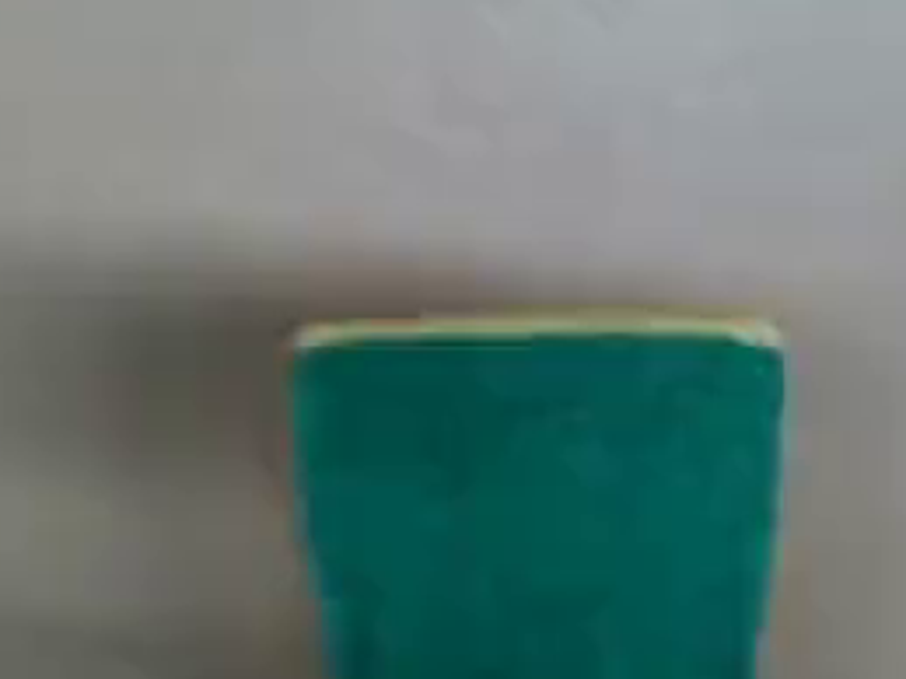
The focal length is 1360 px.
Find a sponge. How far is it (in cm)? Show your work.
Pixel: (536, 495)
Endpoints: (330, 668), (753, 668)
Size in pixels = 753 − 330 = 423 px
Real size ≈ 6.0 cm
Distance = focal length × real size ÷ size in pixels = 1360 × 6.0 ÷ 423 = 19.3 cm
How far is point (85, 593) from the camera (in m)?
0.215
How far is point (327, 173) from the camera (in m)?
0.205
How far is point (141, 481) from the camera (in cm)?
21.2
